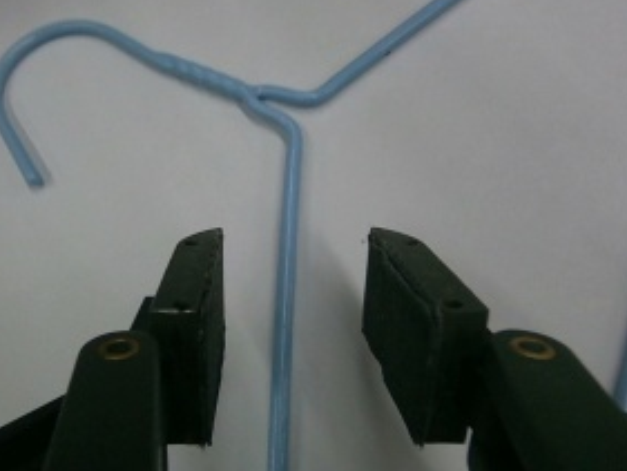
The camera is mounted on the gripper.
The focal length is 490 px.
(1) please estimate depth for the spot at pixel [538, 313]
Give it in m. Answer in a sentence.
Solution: The estimated depth of the spot at pixel [538, 313] from the camera is 0.126 m.
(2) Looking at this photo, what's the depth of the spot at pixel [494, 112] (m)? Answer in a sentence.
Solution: From where the picture was taken, the spot at pixel [494, 112] is about 0.150 m away.
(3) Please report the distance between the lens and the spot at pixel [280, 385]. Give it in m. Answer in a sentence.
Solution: As far as I can tell, the spot at pixel [280, 385] is 0.116 m from the camera.
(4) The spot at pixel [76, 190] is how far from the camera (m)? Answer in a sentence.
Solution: From where the picture was taken, the spot at pixel [76, 190] is about 0.135 m away.
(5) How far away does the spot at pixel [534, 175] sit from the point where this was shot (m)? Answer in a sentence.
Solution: The camera sees the spot at pixel [534, 175] at a depth of 0.142 m.
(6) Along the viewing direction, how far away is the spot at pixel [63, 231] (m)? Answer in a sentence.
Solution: Looking through the camera, the spot at pixel [63, 231] is about 0.130 m away.
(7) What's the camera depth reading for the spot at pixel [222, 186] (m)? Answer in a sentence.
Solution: The estimated depth of the spot at pixel [222, 186] from the camera is 0.137 m.
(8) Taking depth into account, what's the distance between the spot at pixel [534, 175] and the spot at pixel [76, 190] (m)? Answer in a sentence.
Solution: The 3D distance between the spot at pixel [534, 175] and the spot at pixel [76, 190] comes to 0.130 m.
